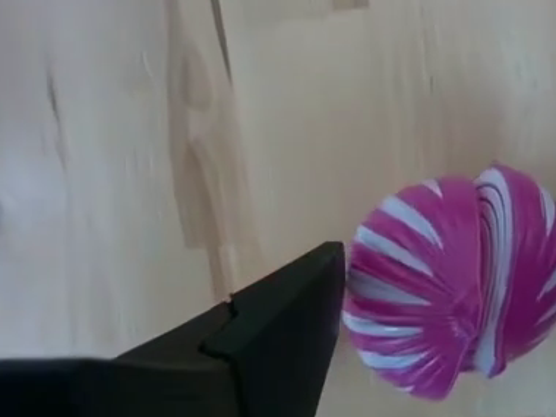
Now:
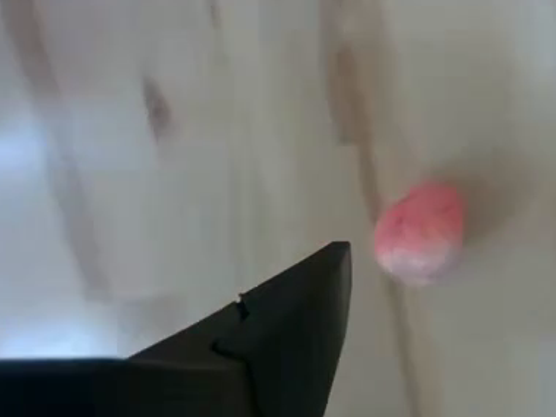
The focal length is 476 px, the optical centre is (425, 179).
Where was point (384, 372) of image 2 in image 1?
out of view
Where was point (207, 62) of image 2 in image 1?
[45, 158]
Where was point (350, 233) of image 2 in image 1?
hidden
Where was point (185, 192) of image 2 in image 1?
[18, 298]
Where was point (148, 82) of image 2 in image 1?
out of view
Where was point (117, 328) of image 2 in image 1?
out of view
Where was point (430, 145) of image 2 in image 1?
[285, 249]
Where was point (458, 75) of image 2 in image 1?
[311, 176]
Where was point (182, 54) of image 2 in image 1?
[17, 150]
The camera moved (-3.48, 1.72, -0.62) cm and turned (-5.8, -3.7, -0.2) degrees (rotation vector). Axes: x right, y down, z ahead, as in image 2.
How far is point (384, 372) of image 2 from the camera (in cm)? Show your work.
Match in image 1: out of view, so can't triangulate
Depth by eye ≈ 17.2 cm
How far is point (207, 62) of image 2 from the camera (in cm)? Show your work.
Match in image 1: (45, 158)
Lens distortion: too large to triangulate
Depth by eye ≈ 15.6 cm
